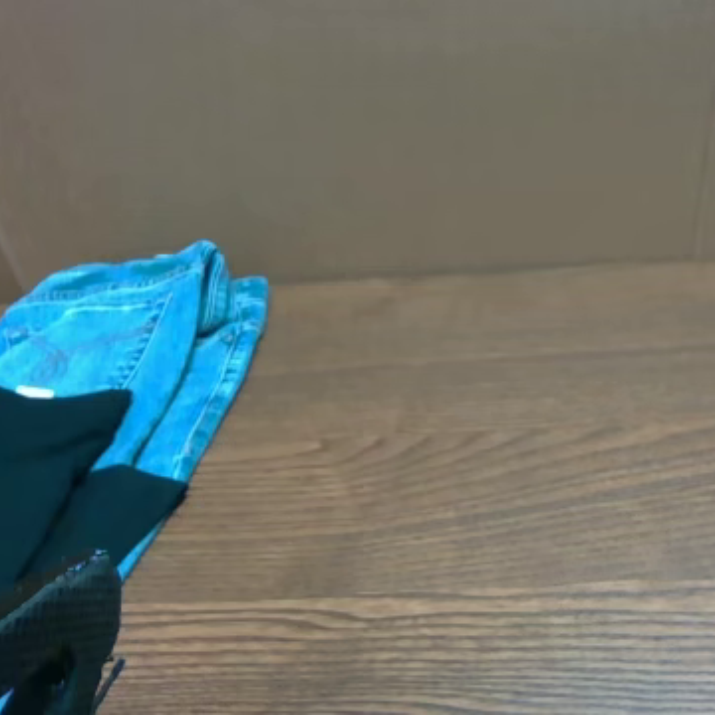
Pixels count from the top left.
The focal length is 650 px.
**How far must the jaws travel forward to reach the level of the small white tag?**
304 millimetres

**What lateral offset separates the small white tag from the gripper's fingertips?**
260 millimetres to the left

